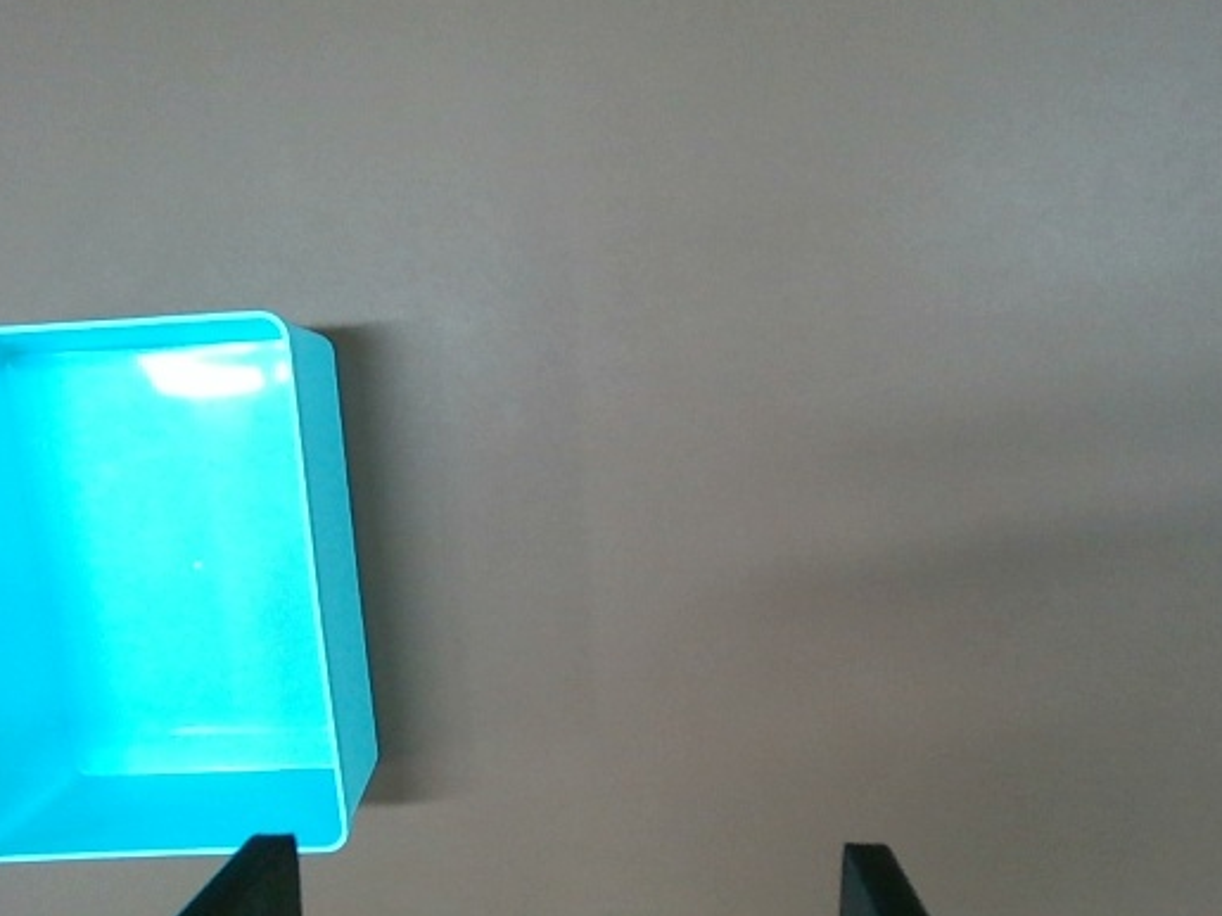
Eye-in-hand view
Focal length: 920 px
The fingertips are 45.8 cm off the table.
